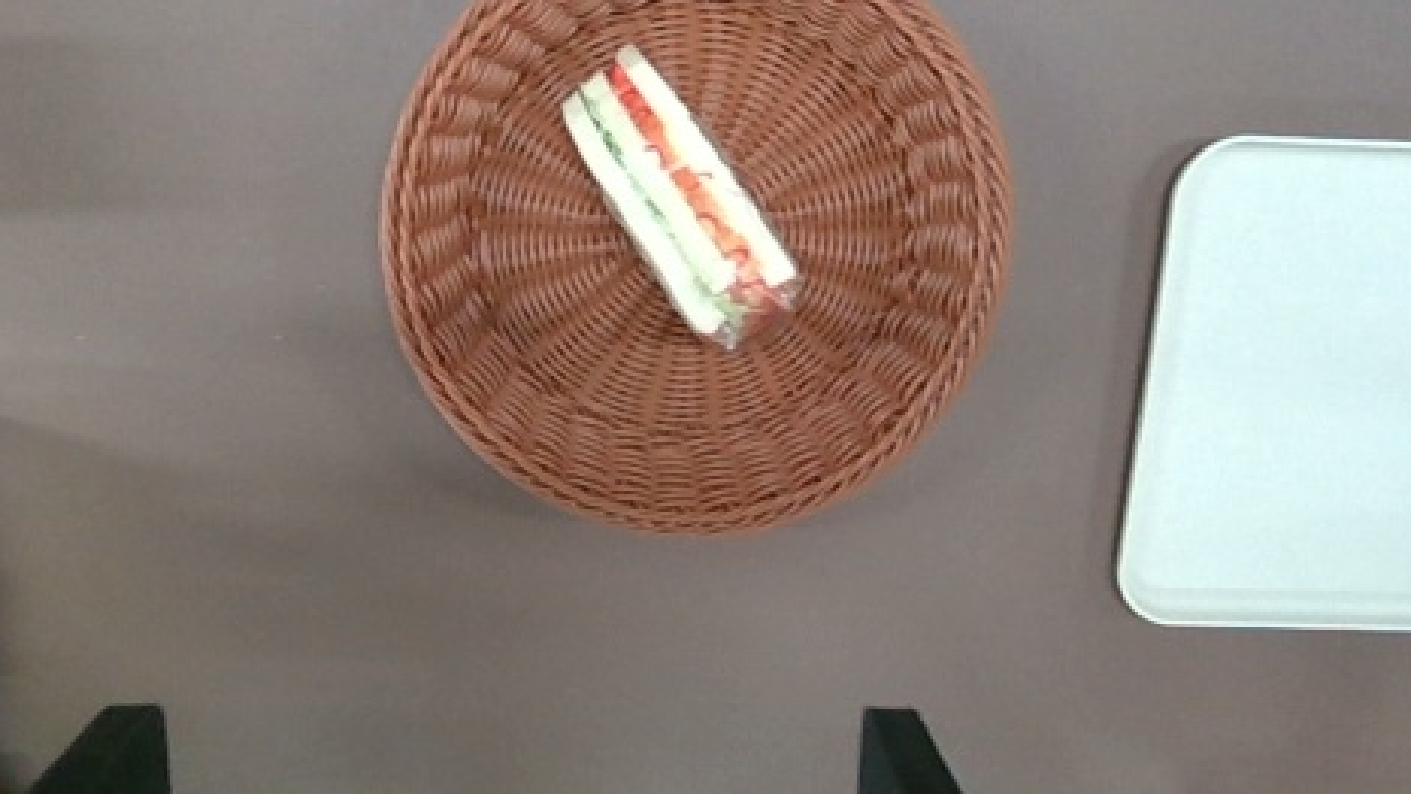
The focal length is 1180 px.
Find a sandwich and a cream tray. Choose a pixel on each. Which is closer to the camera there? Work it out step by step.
Sandwich: pixel (679, 198), depth: about 49.9 cm
Cream tray: pixel (1376, 380), depth: about 61.8 cm
Compare the depths: 49.9 < 61.8
Answer: sandwich
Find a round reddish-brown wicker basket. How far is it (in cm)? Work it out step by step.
Position in the image: (498, 319)
Opposite edges: (401, 120), (990, 317)
Apparent size = sqrt((990 - 401)^2 + (317 - 120)^2) = 621 px
Actual size: about 28.9 cm
Depth = focal length * actual size / apparent size = 1180 * 28.9 / 621 = 54.9 cm
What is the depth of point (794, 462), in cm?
59.2
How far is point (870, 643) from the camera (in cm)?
65.4
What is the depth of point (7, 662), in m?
0.653
